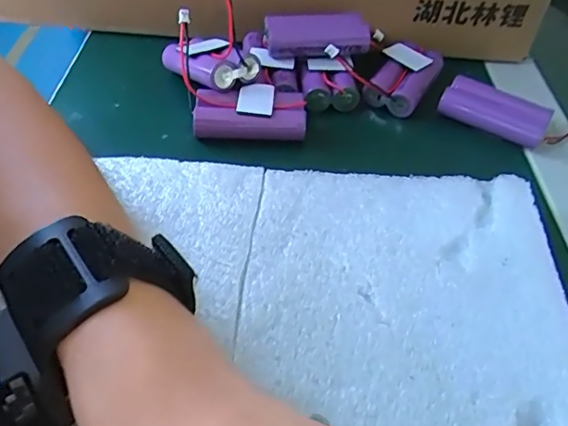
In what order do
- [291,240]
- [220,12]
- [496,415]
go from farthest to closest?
[220,12] > [291,240] > [496,415]

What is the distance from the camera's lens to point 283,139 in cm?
31.1

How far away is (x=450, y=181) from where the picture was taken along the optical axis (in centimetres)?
27.7

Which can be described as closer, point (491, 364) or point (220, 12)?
point (491, 364)

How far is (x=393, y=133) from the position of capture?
1.129ft

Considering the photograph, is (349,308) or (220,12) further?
(220,12)

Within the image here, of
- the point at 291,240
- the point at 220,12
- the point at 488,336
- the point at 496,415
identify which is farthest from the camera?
the point at 220,12

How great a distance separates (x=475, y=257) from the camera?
0.246m

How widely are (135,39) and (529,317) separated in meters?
0.316

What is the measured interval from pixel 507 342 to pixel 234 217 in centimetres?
13.4

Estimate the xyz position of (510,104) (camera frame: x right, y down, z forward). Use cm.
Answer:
(14.4, -6.9, 33.1)

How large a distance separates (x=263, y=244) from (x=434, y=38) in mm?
234

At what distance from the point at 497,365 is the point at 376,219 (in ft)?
0.283

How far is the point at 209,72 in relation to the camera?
31.3cm

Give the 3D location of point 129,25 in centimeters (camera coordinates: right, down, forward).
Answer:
(-11.3, -13.8, 38.0)

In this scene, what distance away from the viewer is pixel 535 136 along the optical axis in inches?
12.76

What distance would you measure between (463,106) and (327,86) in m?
0.089

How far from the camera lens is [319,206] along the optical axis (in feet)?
0.863

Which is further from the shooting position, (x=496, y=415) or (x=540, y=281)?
(x=540, y=281)

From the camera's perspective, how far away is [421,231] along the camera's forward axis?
254mm

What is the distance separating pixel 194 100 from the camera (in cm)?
30.6

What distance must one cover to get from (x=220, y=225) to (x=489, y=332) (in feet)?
0.424

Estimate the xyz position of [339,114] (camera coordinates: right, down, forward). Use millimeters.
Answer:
(37, -65, 340)
